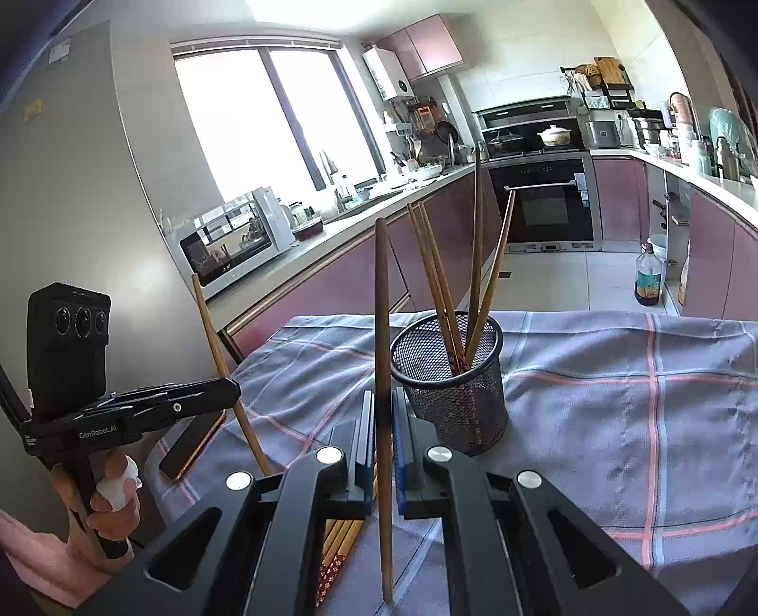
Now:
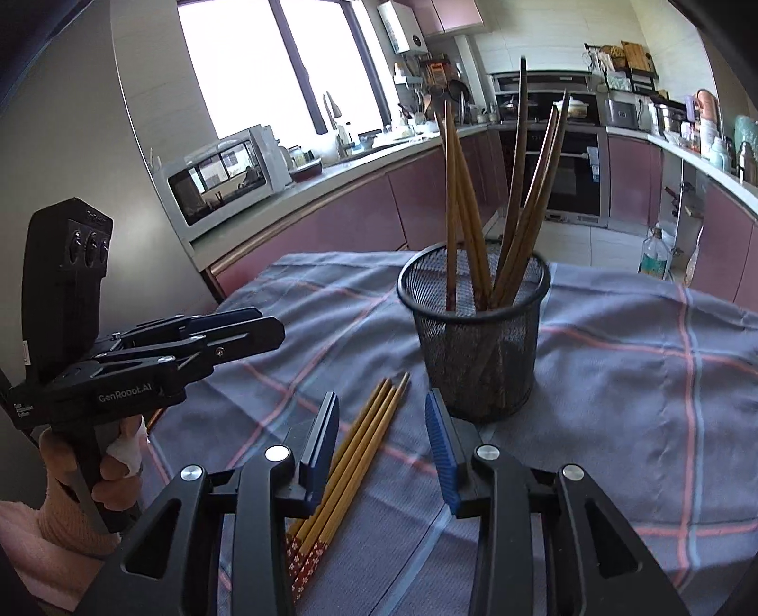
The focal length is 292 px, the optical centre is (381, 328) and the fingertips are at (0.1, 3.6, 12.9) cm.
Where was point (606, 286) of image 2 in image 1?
[577, 328]
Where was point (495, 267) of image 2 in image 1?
[464, 332]
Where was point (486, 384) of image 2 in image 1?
[465, 427]
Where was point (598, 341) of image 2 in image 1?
[565, 380]
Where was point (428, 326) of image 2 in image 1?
[413, 390]
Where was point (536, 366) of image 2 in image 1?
[509, 408]
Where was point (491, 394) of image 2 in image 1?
[470, 435]
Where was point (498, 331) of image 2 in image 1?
[467, 388]
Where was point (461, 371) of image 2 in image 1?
[444, 420]
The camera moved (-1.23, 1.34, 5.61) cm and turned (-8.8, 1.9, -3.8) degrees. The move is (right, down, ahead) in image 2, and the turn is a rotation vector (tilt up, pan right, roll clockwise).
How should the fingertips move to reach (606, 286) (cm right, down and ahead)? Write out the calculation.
Same point in image 1: (577, 328)
Lens distortion: too large to triangulate
Depth ≈ 22.6 cm
Right of the camera ≈ 22.6 cm
Down from the camera ≈ -4.1 cm
Offset = (right, down, depth) − fingertips = (22.6, -4.1, 22.6) − (0.1, 3.6, 12.9) = (22.5, -7.7, 9.7) cm
Would closing now pinch that exact spot? no
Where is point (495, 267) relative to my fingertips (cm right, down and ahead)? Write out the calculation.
Same point in image 1: (464, 332)
Lens distortion: too large to triangulate
Depth ≈ 17.8 cm
Right of the camera ≈ 7.5 cm
Down from the camera ≈ -4.0 cm
Offset = (right, down, depth) − fingertips = (7.5, -4.0, 17.8) − (0.1, 3.6, 12.9) = (7.4, -7.6, 4.9) cm
Would closing now pinch that exact spot? no
